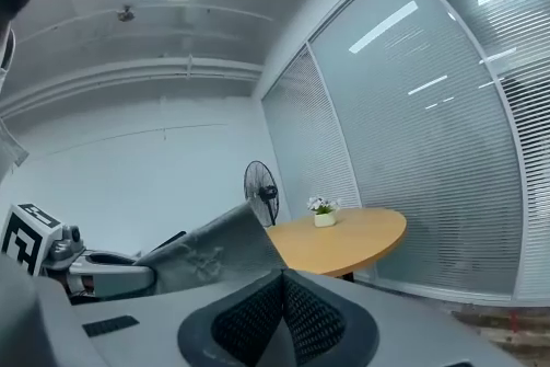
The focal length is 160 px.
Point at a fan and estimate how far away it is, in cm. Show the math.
Position in the image: (259, 182)
Endpoints: (245, 193), (277, 193)
Apparent size = 277 - 245 = 32 px
True size ≈ 36.8 cm
Depth = focal length × true size / apparent size = 160 × 36.8 / 32 = 184.0 cm
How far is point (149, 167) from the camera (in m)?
1.648
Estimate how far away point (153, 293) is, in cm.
16.0
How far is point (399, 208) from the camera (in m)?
1.003
